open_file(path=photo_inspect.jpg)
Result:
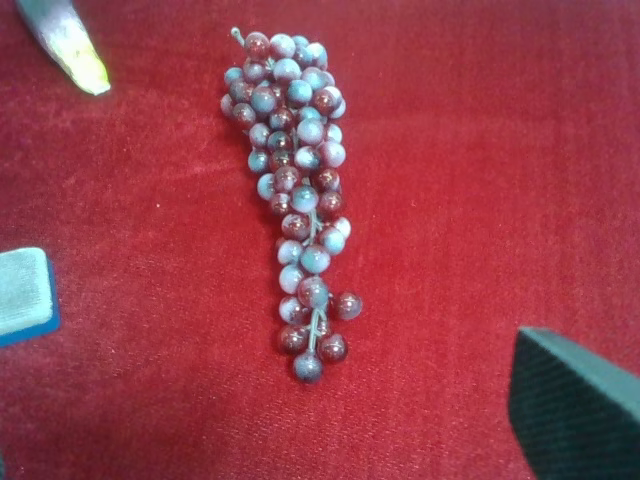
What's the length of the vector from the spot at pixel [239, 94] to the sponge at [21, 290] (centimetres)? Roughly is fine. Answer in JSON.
{"estimate_cm": 18}
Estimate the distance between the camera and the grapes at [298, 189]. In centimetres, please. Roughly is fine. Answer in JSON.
{"estimate_cm": 37}
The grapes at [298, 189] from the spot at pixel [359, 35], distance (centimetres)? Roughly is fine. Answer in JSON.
{"estimate_cm": 19}
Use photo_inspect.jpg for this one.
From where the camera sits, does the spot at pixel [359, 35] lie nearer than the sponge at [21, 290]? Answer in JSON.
{"estimate": false}
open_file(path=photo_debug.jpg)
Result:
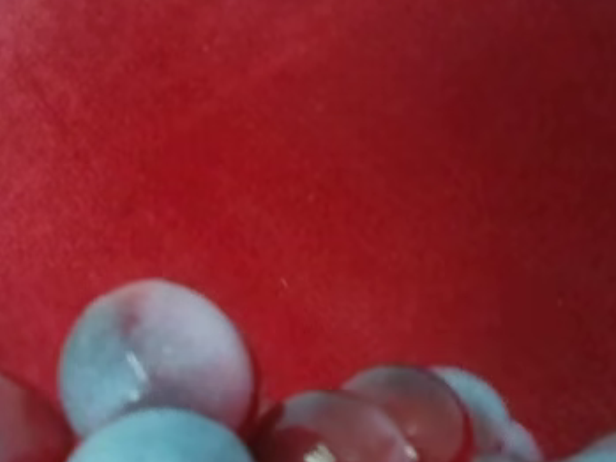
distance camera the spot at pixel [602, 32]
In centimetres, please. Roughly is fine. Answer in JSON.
{"estimate_cm": 39}
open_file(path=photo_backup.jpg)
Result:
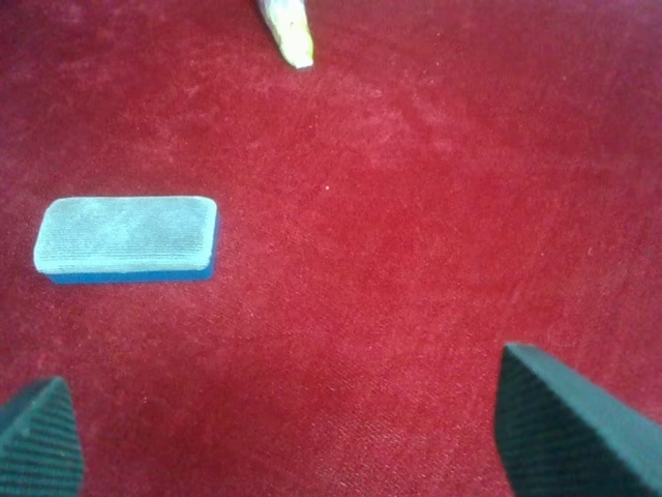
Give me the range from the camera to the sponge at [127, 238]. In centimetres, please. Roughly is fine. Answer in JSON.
{"estimate_cm": 39}
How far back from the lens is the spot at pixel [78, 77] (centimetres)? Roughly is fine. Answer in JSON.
{"estimate_cm": 50}
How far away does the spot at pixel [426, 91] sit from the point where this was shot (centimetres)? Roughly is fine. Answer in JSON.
{"estimate_cm": 47}
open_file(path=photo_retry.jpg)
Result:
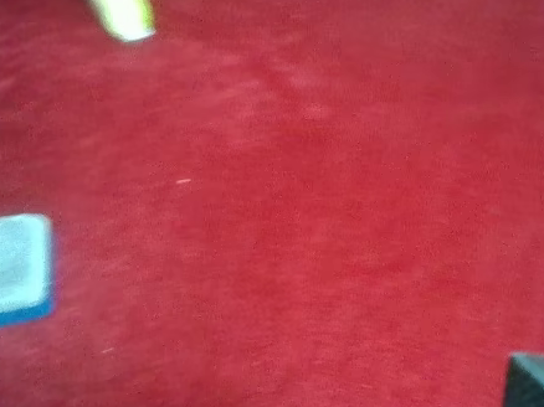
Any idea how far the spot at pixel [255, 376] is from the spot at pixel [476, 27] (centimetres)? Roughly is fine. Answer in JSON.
{"estimate_cm": 26}
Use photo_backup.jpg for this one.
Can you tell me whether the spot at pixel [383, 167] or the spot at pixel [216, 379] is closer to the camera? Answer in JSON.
{"estimate": "spot at pixel [216, 379]"}
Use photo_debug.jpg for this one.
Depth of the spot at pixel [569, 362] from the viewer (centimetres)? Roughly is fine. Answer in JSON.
{"estimate_cm": 36}
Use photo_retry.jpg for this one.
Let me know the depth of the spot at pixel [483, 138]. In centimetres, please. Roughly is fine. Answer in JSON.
{"estimate_cm": 43}
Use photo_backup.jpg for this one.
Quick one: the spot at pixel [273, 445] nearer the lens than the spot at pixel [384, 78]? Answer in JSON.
{"estimate": true}
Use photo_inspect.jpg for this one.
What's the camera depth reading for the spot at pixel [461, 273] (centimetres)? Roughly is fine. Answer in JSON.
{"estimate_cm": 39}
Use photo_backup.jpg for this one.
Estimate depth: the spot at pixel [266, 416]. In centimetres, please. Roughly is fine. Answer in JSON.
{"estimate_cm": 35}
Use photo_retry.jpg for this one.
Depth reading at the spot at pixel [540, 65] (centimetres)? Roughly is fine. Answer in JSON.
{"estimate_cm": 46}
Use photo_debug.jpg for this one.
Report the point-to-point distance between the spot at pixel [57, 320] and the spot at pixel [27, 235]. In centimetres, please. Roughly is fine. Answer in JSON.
{"estimate_cm": 4}
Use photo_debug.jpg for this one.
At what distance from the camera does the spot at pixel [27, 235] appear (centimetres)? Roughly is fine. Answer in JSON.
{"estimate_cm": 41}
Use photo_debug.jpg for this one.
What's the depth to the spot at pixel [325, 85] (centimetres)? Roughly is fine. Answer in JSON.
{"estimate_cm": 41}
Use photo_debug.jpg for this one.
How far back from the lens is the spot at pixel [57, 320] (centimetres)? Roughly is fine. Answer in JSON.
{"estimate_cm": 40}
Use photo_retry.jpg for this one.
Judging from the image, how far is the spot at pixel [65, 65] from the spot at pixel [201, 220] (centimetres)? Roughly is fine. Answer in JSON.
{"estimate_cm": 15}
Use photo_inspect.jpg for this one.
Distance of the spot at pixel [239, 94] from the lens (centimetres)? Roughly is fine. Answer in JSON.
{"estimate_cm": 42}
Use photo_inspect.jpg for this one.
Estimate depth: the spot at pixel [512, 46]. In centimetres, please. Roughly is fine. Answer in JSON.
{"estimate_cm": 48}
